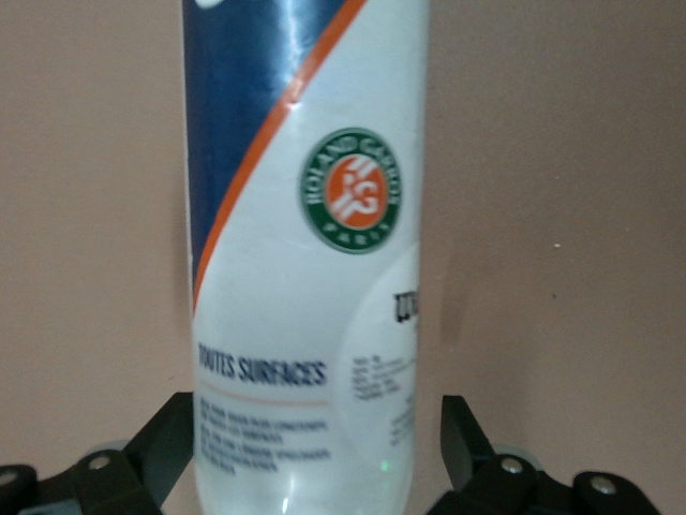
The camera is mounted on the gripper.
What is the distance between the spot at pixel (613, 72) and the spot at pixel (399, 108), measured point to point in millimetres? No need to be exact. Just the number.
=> 115
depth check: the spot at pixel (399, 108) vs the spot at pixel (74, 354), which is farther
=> spot at pixel (74, 354)
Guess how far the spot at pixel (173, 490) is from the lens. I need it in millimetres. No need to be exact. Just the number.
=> 190
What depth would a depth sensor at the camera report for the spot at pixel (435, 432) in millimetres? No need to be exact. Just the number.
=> 183
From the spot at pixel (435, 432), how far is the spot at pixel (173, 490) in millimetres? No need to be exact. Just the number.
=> 123
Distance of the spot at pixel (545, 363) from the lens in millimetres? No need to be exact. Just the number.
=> 177
